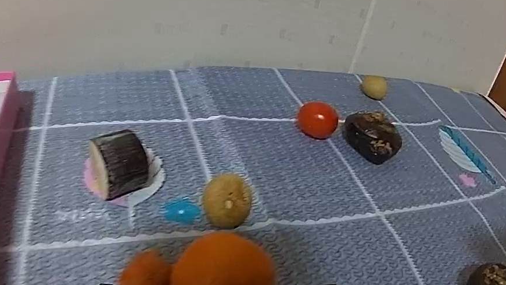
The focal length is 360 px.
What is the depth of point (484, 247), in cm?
20.3
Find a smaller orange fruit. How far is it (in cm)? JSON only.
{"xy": [223, 281], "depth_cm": 12.3}
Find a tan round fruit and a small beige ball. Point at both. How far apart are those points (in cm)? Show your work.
Tan round fruit: pixel (226, 198), depth ≈ 17.3 cm
Small beige ball: pixel (374, 87), depth ≈ 32.6 cm
Offset in the image plane ≈ 18.9 cm
Depth offset = 32.6 - 17.3 = 15.3 cm
Straight-line distance = √(offset in the image plane² + depth offset²) = √(18.9² + 15.3²) = 24.3 cm
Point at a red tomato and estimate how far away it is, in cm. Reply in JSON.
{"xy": [316, 119], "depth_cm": 25.0}
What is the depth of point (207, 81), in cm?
29.7
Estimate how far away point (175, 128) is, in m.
0.244
